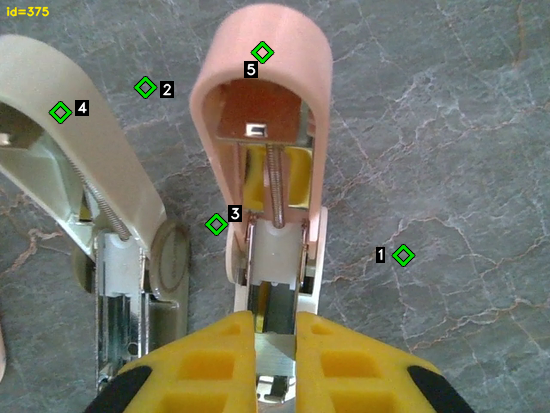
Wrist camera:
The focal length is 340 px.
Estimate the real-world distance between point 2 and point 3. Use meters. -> Roughly 0.056 m
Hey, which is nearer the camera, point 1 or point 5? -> Point 5
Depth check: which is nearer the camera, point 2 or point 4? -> Point 4
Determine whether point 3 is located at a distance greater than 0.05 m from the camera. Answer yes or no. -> Yes
